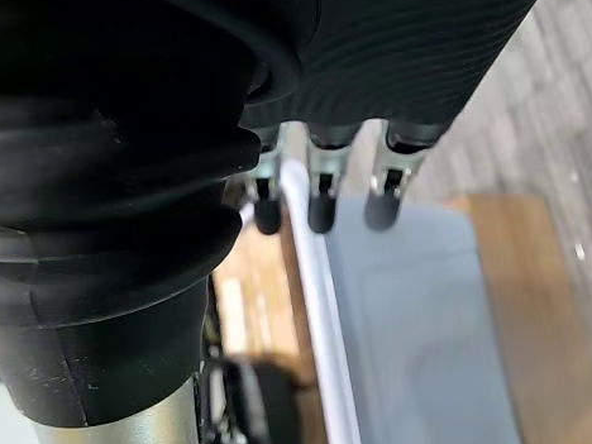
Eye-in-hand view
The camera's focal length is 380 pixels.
The point at [173, 3] appears at a camera distance of 5cm.
The point at [566, 170] appears at a camera distance of 63cm.
The point at [555, 230] appears at a camera distance of 64cm.
